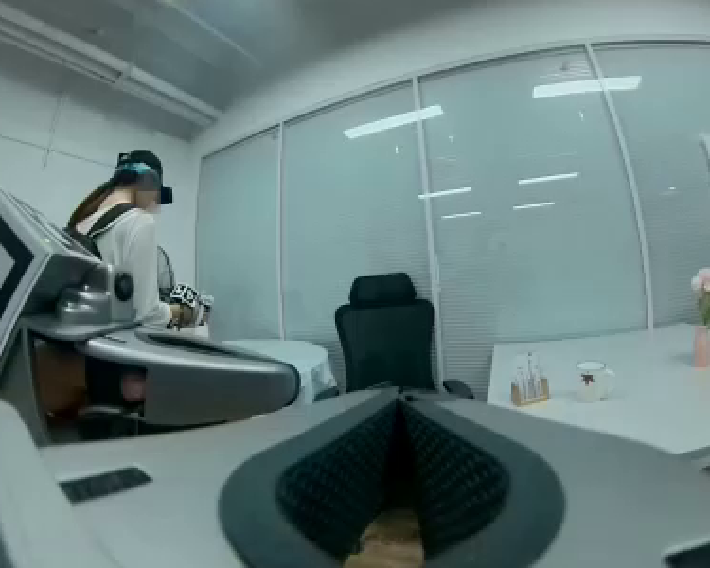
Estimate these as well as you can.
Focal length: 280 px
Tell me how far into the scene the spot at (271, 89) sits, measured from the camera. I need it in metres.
Roughly 2.174 metres

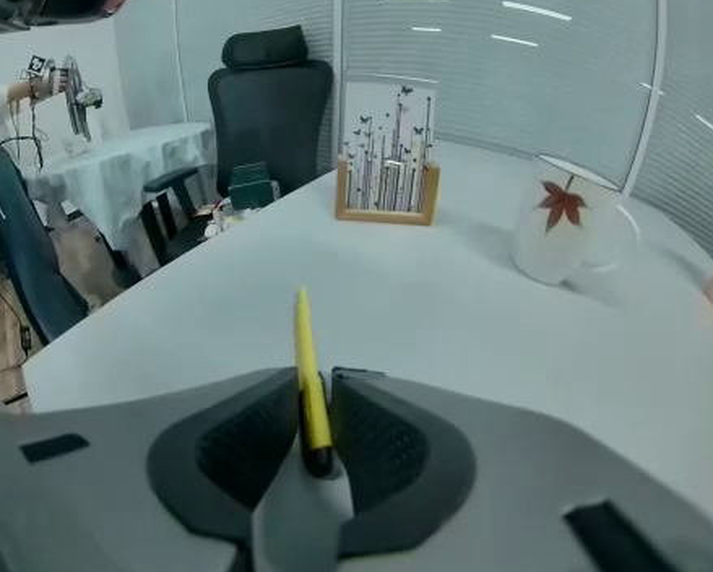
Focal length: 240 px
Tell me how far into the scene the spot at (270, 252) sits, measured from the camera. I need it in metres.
Roughly 0.198 metres

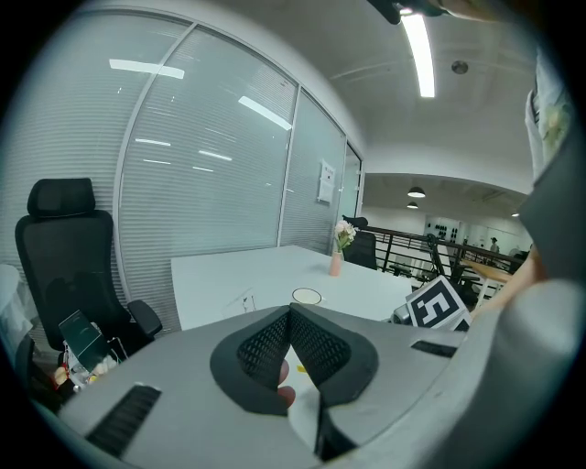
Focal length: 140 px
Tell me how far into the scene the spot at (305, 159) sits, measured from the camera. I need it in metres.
Roughly 1.281 metres

